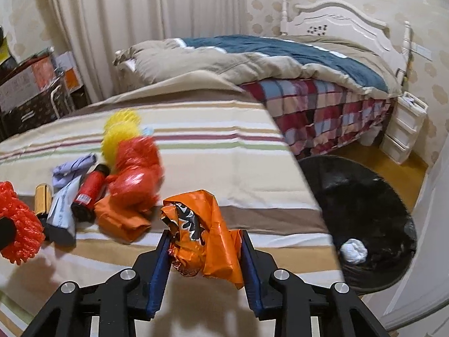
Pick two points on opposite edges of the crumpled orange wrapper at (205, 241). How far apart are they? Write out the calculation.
True size ≈ 3.9 cm
Opposite edges: (168, 251), (239, 234)
Apparent size = √((239 - 168)² + (251 - 234)²) = 73 px
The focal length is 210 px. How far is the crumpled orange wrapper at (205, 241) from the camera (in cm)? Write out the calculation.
Depth = focal length · true size / apparent size = 210 · 3.9 / 73 = 11.2 cm
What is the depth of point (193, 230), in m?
0.103
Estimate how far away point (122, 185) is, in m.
0.163
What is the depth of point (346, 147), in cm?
129.5
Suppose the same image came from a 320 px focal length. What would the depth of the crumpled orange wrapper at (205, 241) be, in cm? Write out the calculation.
Depth = focal length · true size / apparent size = 320 · 3.9 / 73 = 17.1 cm
